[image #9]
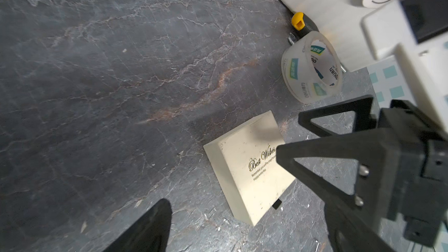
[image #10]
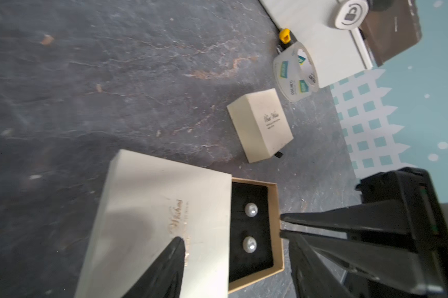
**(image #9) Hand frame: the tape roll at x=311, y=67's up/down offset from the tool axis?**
Target offset 2.6 cm up.

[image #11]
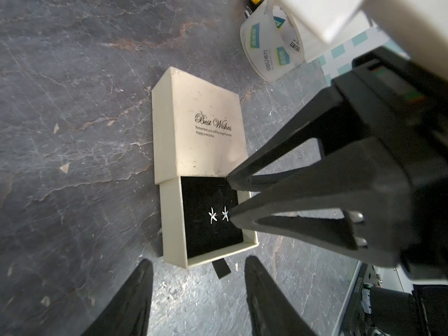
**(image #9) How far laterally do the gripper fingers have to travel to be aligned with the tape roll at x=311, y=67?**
Roughly 9.5 cm right for the tape roll at x=311, y=67.

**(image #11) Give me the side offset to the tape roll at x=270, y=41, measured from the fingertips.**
Estimate: 10.2 cm right.

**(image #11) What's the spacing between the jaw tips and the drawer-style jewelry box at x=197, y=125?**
Distance is 9.2 cm.

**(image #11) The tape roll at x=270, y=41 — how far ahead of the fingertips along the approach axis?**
Close to 24.7 cm.

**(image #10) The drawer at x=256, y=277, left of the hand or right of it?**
Should be right.

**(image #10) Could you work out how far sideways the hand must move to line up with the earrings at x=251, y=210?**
Estimate: 1.6 cm right.

